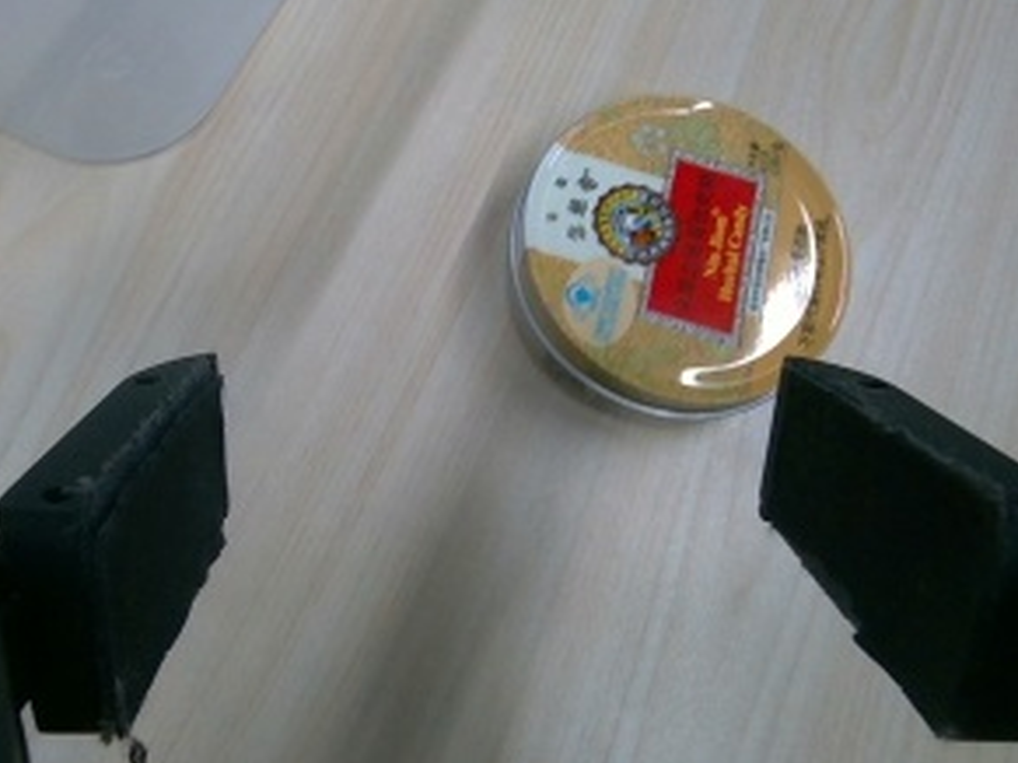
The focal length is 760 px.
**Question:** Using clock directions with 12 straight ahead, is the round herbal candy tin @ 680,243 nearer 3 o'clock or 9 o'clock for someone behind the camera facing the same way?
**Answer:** 3 o'clock

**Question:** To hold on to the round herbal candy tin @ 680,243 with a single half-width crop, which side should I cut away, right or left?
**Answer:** left

